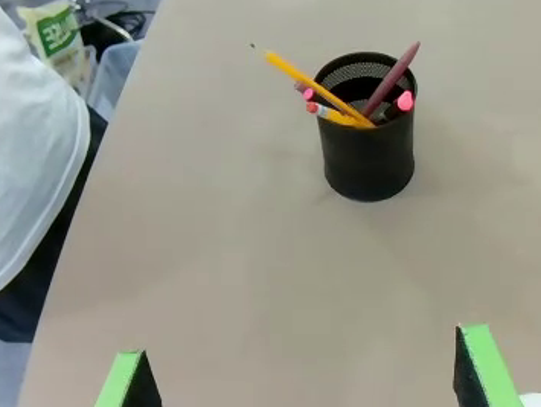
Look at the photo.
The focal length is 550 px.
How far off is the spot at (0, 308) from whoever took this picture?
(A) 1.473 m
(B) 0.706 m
B
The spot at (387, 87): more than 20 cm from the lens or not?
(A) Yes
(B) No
A
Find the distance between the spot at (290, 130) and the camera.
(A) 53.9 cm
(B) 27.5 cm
A
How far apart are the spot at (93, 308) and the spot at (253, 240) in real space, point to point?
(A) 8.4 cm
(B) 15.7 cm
B
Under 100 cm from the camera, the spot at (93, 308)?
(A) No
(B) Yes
B
